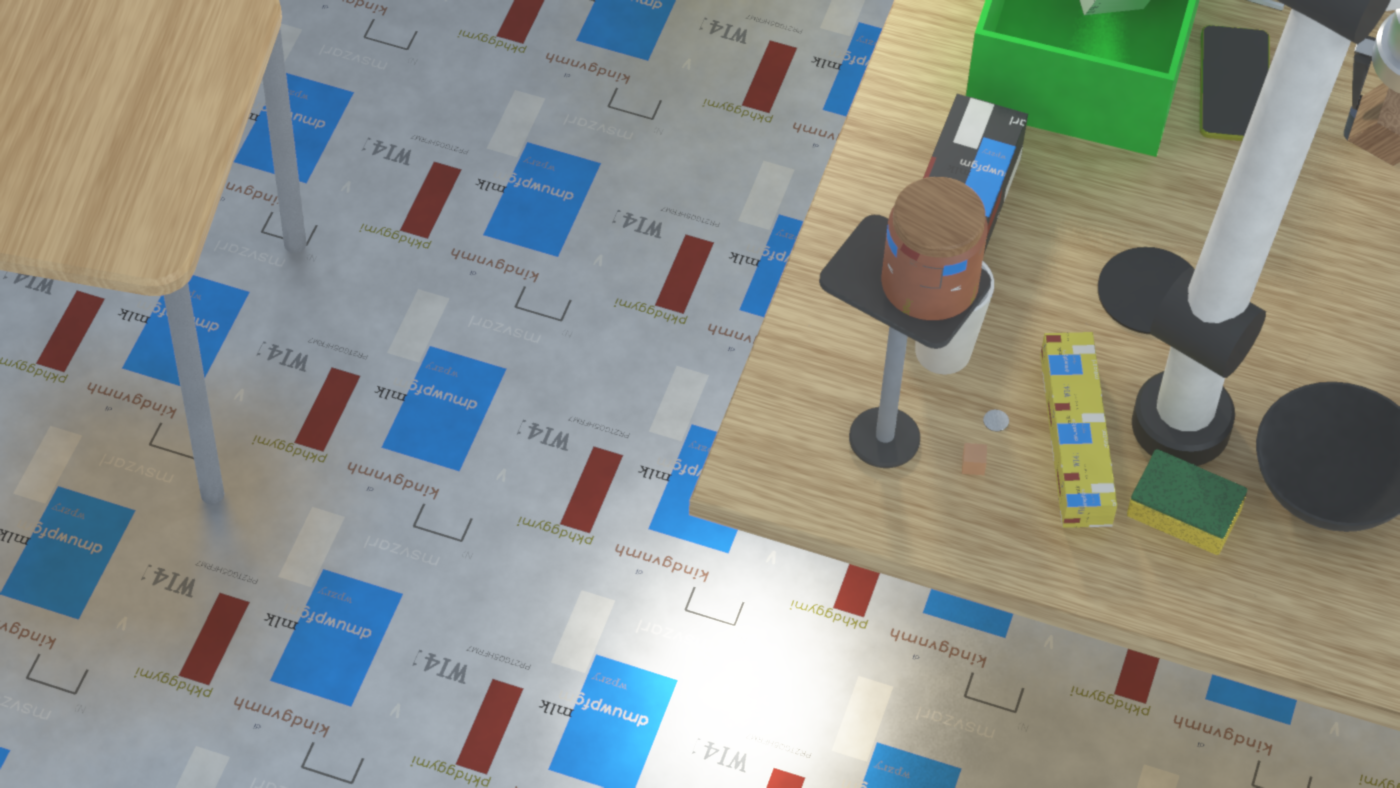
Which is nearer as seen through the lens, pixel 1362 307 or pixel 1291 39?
pixel 1291 39

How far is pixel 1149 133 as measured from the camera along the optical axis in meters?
3.287

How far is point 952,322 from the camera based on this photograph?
2875 millimetres

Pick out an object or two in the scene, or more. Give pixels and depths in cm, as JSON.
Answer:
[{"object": "coaster", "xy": [1138, 285], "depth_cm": 321.7}, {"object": "coin", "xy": [996, 420], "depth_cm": 312.6}]

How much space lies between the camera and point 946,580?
9.955 ft

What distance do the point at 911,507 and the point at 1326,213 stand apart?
0.553 metres

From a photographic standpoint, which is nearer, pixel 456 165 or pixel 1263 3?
pixel 1263 3

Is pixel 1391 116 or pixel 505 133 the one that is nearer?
pixel 1391 116

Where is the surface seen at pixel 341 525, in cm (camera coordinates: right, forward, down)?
(-42.4, 390.2, 15.5)

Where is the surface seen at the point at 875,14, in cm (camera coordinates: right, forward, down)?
(23.2, 437.1, -50.3)

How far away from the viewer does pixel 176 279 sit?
353.7 cm

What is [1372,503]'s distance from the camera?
10.103ft

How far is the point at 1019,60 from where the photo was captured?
3.255 metres

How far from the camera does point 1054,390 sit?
3104mm

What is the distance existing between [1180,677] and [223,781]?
1.101 metres

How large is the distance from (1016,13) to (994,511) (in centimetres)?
61.0

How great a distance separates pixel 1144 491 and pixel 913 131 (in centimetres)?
49.1

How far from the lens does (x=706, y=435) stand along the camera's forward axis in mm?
3987
